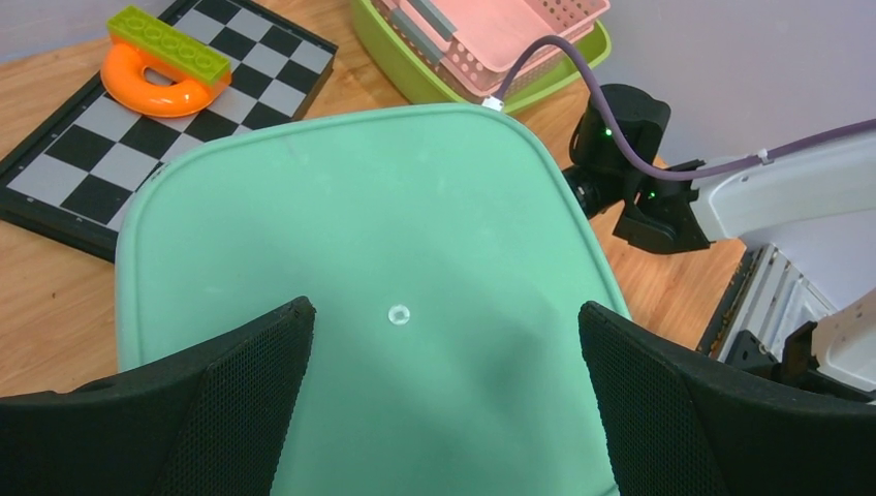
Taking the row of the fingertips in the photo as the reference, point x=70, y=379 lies below it.
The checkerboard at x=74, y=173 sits 37 cm from the gripper's fingertips.
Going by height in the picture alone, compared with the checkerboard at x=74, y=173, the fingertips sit lower.
